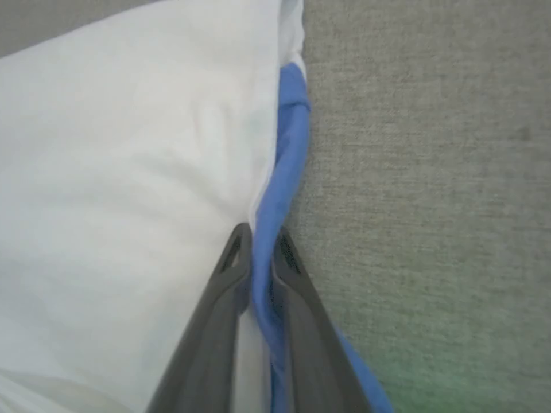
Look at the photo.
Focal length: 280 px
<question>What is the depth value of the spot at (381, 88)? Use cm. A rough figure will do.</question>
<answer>10 cm</answer>
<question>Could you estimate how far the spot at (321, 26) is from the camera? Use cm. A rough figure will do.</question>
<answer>11 cm</answer>
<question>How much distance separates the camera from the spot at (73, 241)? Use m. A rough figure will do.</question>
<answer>0.12 m</answer>
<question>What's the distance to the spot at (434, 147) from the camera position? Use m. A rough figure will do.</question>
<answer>0.09 m</answer>
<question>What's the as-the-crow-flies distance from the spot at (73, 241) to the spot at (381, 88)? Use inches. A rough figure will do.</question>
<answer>6 in</answer>
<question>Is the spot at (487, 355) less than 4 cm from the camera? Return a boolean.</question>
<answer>False</answer>
